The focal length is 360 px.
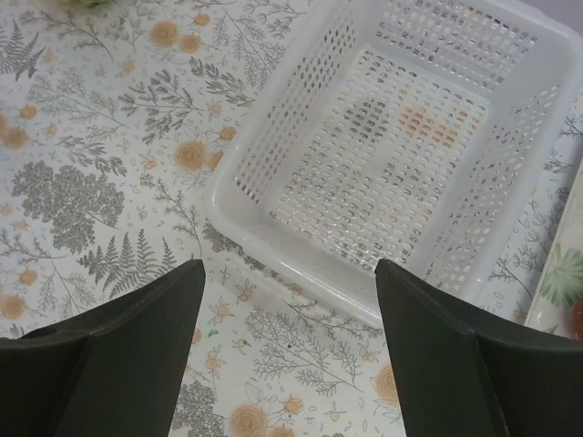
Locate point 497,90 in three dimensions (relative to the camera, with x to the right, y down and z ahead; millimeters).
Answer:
(255, -163, 438)

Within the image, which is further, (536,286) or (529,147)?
(536,286)

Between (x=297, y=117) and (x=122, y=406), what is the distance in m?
0.379

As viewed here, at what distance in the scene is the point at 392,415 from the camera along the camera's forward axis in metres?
0.395

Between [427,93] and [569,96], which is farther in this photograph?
[427,93]

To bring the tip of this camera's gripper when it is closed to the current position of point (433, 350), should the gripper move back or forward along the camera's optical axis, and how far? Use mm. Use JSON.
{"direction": "back", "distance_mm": 60}

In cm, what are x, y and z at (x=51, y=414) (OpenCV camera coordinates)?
(-4.2, 3.3, 6.1)

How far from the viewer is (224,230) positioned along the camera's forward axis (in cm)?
33.3

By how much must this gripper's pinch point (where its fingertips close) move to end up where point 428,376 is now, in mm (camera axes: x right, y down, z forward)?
(37, 21, -56)

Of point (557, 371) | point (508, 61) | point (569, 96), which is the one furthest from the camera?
point (508, 61)

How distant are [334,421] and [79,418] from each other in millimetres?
387

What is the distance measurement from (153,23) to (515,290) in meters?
0.580

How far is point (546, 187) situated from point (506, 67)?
15.1 centimetres

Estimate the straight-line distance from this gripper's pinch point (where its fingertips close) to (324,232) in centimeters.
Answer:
28.7

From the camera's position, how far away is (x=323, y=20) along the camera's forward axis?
1.196ft

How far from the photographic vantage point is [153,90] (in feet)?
1.554

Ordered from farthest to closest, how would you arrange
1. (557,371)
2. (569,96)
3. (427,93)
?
(427,93) → (569,96) → (557,371)

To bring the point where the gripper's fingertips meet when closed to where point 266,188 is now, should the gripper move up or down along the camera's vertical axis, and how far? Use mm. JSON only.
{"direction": "up", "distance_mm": 59}

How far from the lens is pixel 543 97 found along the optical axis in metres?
0.367

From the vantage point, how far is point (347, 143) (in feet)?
1.484

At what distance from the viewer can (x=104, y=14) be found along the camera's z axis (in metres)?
0.497

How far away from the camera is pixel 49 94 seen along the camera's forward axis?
1.574 feet

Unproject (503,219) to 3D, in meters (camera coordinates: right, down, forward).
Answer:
(0.193, -0.002, 0.323)

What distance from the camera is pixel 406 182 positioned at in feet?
1.441

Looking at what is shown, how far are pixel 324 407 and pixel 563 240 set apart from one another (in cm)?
33.6

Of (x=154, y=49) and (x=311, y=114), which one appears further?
(x=154, y=49)
